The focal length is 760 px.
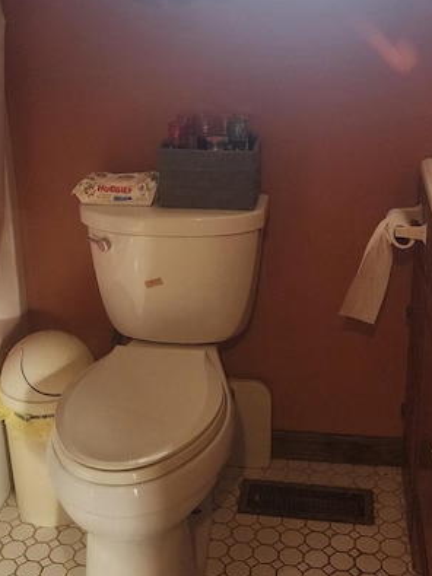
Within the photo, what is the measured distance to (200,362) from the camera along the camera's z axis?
69.5 inches

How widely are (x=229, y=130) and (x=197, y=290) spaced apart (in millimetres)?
393

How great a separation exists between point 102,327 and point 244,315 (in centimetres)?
44

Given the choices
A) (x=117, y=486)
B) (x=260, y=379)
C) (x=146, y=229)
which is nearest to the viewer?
(x=117, y=486)

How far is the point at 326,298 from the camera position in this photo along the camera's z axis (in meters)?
1.99

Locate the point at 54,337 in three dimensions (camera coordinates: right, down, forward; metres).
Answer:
(-0.40, 0.12, 1.92)

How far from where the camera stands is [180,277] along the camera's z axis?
178 centimetres

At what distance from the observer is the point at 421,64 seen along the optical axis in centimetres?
171

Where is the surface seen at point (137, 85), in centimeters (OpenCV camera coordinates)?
(-19, -50, 183)

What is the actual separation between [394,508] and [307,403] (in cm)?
34

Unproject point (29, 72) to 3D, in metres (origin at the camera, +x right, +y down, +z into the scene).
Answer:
(-0.46, -0.54, 1.84)

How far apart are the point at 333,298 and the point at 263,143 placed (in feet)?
1.47

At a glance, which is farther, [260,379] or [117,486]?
[260,379]

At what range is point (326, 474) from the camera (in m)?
2.14

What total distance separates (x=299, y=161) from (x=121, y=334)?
2.07 ft

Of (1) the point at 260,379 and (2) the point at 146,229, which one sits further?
(1) the point at 260,379

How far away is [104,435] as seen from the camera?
1533 mm

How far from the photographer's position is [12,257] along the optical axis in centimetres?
199

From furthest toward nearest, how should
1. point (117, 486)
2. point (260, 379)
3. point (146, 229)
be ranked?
point (260, 379) > point (146, 229) > point (117, 486)

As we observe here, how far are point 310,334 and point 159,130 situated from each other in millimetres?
670

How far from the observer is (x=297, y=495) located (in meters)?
2.07

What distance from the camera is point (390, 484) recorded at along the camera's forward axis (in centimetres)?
209
